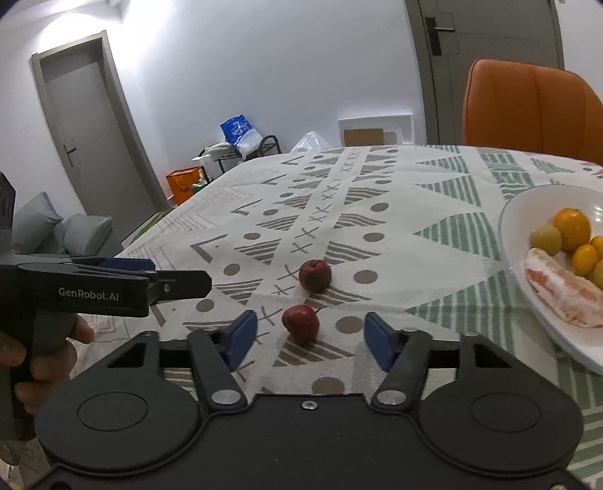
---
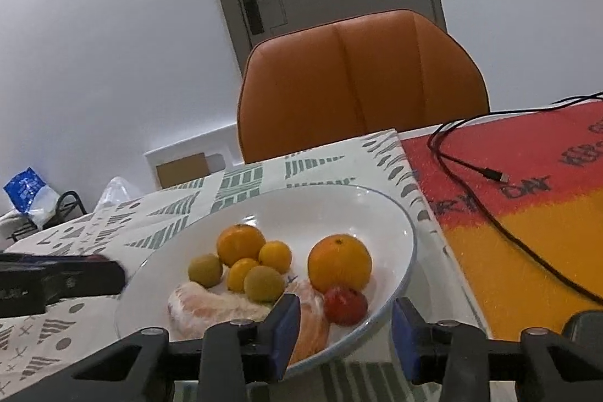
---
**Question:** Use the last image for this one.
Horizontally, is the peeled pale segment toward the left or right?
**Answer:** left

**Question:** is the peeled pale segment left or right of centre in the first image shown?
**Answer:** right

